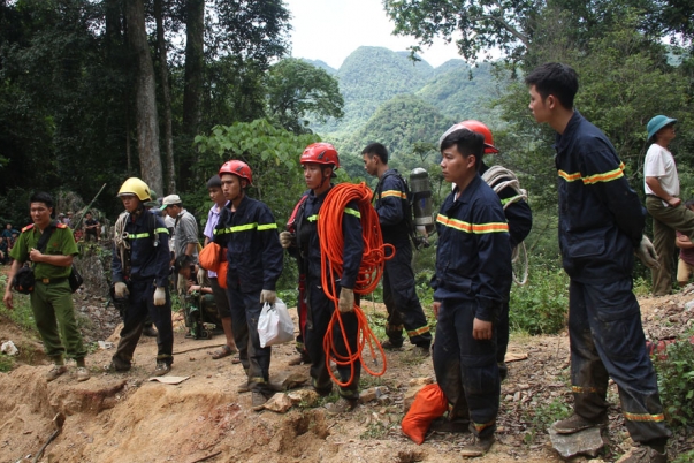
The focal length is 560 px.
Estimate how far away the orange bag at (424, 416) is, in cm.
355.3
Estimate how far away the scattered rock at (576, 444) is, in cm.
303.3
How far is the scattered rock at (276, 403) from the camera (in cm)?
430.1
